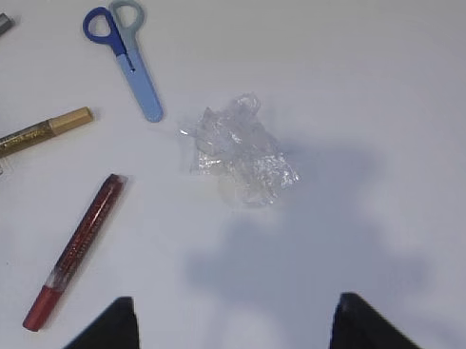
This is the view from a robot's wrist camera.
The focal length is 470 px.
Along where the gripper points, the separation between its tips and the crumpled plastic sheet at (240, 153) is 24.9 centimeters.
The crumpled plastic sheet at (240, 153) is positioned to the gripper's right.
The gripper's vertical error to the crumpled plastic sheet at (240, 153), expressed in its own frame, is 3.7 centimeters down.
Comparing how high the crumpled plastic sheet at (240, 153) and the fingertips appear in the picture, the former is higher.
